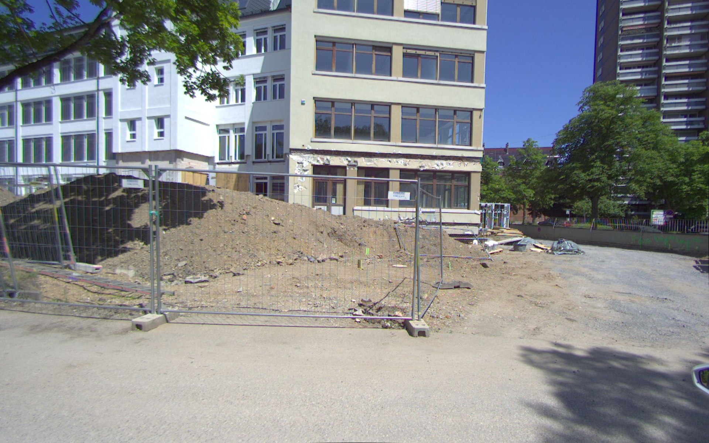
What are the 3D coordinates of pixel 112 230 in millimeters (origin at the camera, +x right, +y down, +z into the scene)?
(-6262, 158, 9309)

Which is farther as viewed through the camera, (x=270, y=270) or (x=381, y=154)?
(x=381, y=154)

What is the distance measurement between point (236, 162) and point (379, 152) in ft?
45.2

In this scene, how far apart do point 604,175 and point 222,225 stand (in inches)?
1262

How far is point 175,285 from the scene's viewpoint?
265 inches

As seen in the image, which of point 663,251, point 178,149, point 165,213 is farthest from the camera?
point 178,149

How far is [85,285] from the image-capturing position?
21.0 ft

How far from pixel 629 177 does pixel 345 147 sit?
21551mm

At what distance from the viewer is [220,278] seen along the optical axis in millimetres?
7782

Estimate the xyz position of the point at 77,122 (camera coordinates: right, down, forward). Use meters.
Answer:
(-29.04, -10.15, 37.71)

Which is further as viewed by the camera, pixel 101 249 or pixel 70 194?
pixel 70 194

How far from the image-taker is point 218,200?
36.7 feet

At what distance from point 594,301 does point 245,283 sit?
7.05 metres

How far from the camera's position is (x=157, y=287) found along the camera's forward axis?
665cm

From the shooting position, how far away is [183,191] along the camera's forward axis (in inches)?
437

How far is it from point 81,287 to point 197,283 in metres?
1.86

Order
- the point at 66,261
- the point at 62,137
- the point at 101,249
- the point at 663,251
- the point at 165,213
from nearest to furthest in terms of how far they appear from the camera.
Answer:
1. the point at 66,261
2. the point at 101,249
3. the point at 165,213
4. the point at 663,251
5. the point at 62,137

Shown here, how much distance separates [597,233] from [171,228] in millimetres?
27563

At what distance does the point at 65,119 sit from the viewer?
38218 mm

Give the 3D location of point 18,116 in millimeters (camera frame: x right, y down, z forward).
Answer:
(-38151, -11701, 40928)

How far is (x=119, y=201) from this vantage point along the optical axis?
10.3 metres

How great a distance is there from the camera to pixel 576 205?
6072 cm

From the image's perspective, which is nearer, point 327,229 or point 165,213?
point 165,213
